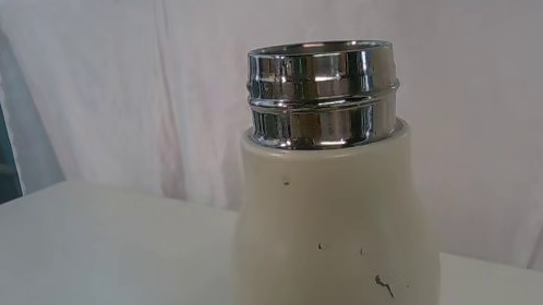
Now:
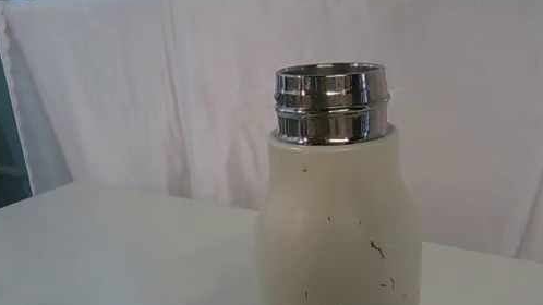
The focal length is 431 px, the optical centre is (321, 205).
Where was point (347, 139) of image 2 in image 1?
moved
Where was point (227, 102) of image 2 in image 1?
[223, 99]
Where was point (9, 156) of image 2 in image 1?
[0, 153]
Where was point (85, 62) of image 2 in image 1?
[75, 56]
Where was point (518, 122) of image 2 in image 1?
[534, 123]
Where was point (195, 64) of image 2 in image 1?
[189, 59]
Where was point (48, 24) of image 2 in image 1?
[36, 16]
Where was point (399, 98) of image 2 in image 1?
[406, 96]
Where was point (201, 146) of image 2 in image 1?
[196, 145]
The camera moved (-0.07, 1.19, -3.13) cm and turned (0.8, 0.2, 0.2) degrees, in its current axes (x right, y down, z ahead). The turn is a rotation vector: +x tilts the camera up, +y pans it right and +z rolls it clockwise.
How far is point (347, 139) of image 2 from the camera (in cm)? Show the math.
In image 1: it moved, so can't triangulate
Estimated depth ≈ 13.2 cm
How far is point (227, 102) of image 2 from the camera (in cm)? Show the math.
In image 1: (223, 99)
Lens distortion: small
Without the rotation = (223, 99) rotated by (-0.8, -0.2, -0.2) degrees = (221, 106)
Shift in x = 221 - 227 = -6 px, too small to triangulate
Estimated depth ≈ 60.4 cm
